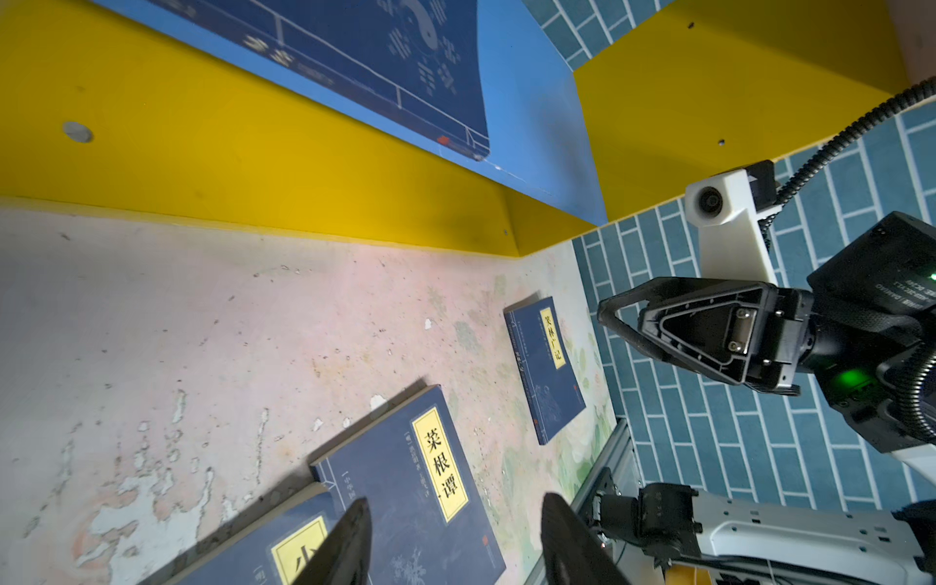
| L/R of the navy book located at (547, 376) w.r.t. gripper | right |
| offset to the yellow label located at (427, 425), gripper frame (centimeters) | 2 to the left, 13 down, 17 forward |
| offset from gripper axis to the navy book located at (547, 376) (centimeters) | 15 to the right, 21 down |
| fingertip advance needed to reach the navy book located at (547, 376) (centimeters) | 35 |
